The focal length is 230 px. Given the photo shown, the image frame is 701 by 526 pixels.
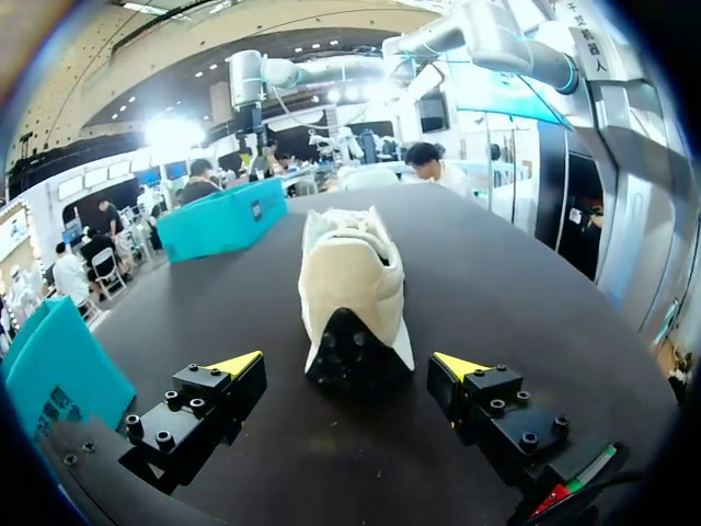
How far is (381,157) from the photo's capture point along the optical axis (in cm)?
370.7

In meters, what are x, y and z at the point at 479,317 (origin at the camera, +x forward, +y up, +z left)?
(0.224, -0.054, -0.145)

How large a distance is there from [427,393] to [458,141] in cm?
543.2

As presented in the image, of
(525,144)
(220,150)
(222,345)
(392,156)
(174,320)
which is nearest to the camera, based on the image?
(222,345)

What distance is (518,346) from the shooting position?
0.569ft

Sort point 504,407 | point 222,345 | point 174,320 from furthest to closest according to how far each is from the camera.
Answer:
point 174,320
point 222,345
point 504,407

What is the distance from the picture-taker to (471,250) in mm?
365

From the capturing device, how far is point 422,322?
23.5 cm

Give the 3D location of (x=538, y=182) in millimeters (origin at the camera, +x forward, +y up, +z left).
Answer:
(1337, 712, -1571)

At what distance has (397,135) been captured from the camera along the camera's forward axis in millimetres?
5285

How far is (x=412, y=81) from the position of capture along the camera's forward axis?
433.1cm

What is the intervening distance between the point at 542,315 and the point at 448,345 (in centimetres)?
13.4

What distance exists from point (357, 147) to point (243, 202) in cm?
334.9

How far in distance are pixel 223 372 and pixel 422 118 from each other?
20.278 feet

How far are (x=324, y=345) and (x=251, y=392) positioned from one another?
0.208 ft

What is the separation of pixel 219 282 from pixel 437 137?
5.798 metres

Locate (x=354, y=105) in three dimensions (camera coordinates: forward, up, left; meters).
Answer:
(5.023, 4.289, -0.154)

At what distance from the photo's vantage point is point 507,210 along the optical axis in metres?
1.601

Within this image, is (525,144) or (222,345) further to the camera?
(525,144)

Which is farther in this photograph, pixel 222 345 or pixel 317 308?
pixel 222 345

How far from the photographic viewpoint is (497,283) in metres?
0.271

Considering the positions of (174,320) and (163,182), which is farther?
(163,182)

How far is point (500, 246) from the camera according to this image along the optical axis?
0.366m
